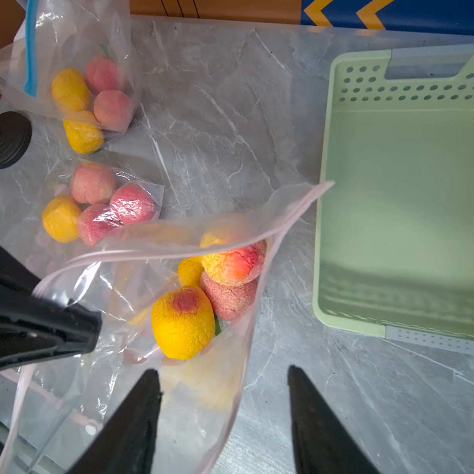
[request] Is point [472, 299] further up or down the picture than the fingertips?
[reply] Point [472, 299] is further up in the picture.
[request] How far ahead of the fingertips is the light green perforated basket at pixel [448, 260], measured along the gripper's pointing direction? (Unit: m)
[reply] Depth-wise, along the approach, the light green perforated basket at pixel [448, 260] lies in front of the fingers by 0.206 m.
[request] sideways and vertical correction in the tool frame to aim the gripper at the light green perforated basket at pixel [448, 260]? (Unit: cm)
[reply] To center the light green perforated basket at pixel [448, 260] on the tool axis, the gripper moves 26.4 cm right and 8.1 cm down.
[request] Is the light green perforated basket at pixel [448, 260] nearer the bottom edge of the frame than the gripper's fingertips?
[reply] No.
